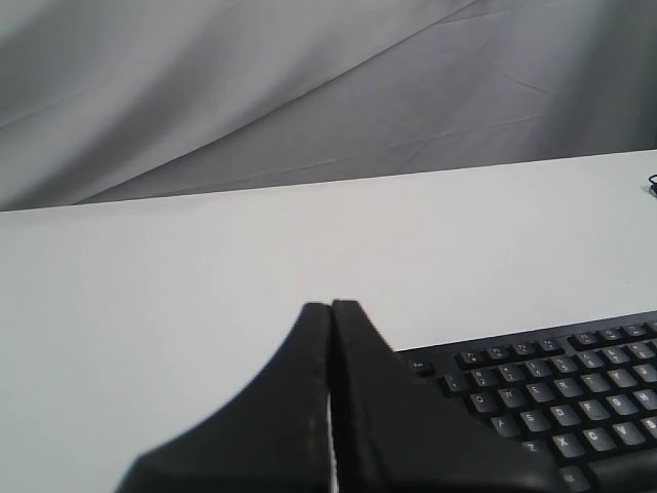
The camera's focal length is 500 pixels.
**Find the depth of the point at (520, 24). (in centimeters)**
The depth is 93.3 cm.

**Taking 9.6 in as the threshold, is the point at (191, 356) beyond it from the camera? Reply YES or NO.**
YES

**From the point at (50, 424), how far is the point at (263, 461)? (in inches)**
The distance is about 13.9 in.

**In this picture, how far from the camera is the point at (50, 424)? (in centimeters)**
Around 34.4 cm.

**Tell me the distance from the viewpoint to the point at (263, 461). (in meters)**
It's 0.059 m away.

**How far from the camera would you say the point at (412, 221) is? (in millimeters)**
About 550 mm from the camera.

